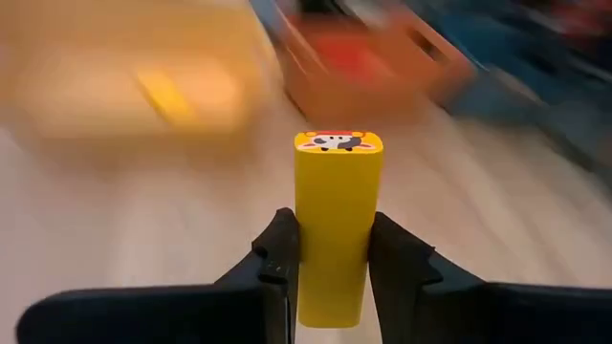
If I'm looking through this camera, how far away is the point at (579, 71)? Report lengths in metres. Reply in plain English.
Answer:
Approximately 0.366 metres.
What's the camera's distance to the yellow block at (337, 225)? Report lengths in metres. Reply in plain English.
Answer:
Looks like 0.093 metres.
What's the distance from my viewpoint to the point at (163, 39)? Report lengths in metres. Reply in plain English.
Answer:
0.319 metres.
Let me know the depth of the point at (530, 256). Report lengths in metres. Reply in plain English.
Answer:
Around 0.330 metres.
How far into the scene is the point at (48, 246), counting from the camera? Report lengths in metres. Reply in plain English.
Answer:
The depth is 0.190 metres.
